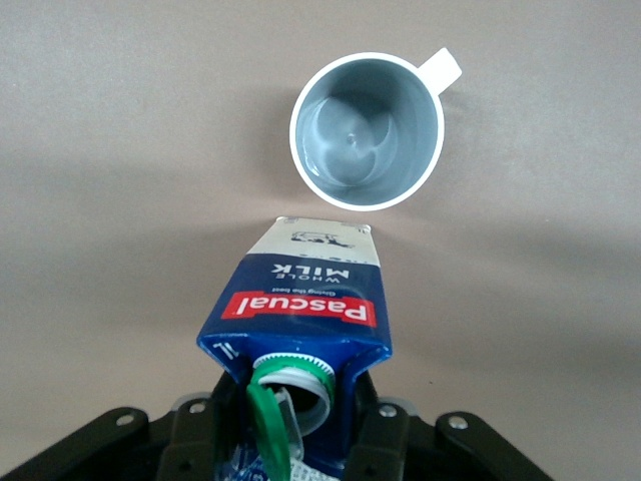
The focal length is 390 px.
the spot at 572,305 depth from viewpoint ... 32.8 cm
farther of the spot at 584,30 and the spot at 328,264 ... the spot at 584,30
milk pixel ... 300,301
